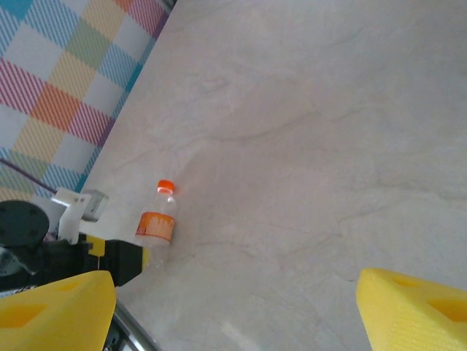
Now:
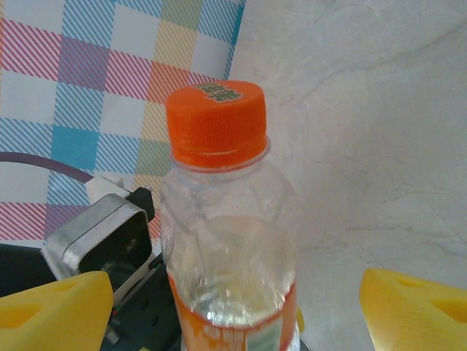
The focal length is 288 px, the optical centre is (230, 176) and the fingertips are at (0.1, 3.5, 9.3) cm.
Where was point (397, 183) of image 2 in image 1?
[229, 215]
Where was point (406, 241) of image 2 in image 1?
[229, 251]
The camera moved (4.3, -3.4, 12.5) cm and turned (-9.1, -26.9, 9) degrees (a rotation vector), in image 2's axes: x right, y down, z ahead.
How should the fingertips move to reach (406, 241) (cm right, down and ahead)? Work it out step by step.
Match in image 1: (229, 251)
Lens distortion: small
Without the rotation = (229, 251) rotated by (9.1, 26.9, -9) degrees = (382, 197)
Disparity in y = 197 - 241 = -44 px
Pixels from centre = 197 - 176 = 21 px
Depth = (focal length * move down - pixels from centre * move ahead) / disparity = (288 * (-3.4) - 21 * 12.5) / (-44) = (-979.2 - 262.5) / (-44) = -1241.7 / (-44) = 28.2 cm
Right of the camera ~ 17.5 cm
Down from the camera ~ 6.5 cm
Offset = (right, down, depth) - fingertips = (17.5, 6.5, 28.2) - (0.1, 3.5, 9.3) = (17.4, 3.0, 18.9) cm
Would closing now pinch that exact spot? no
